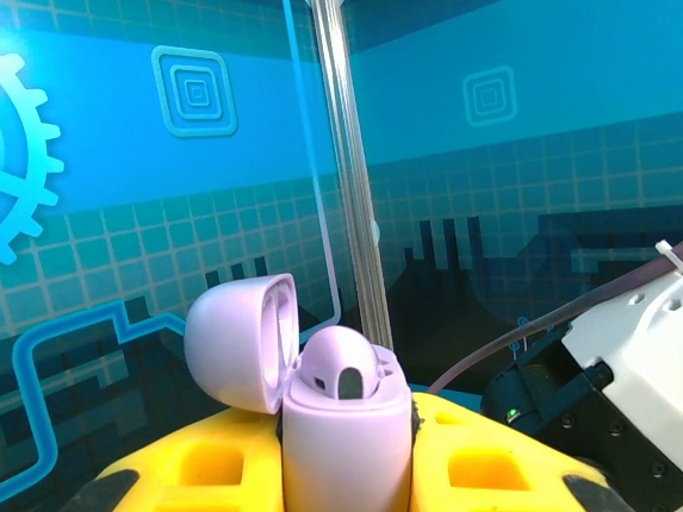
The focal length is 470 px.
| range to the spot at (62,503) | 19.0 in |
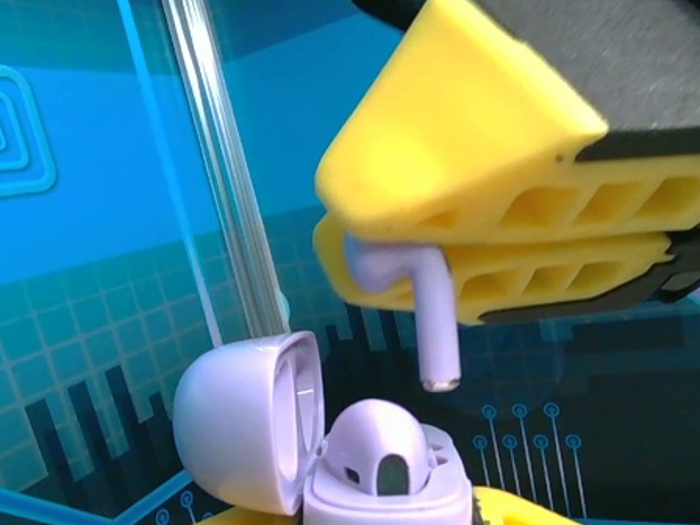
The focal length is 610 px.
| range to the spot at (291,142) | 29.4 in |
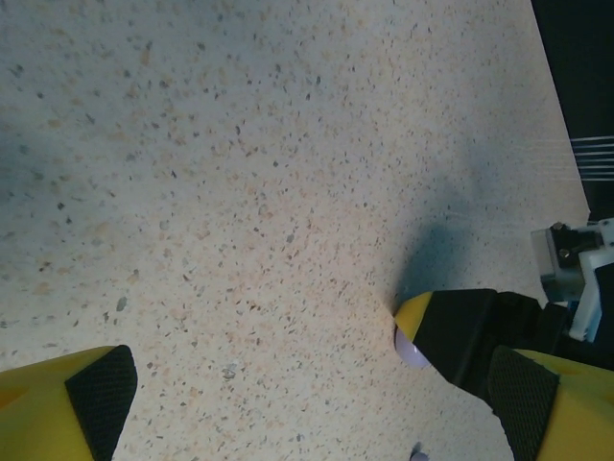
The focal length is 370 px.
| range to the spot at (322,326) | 8.7 in |
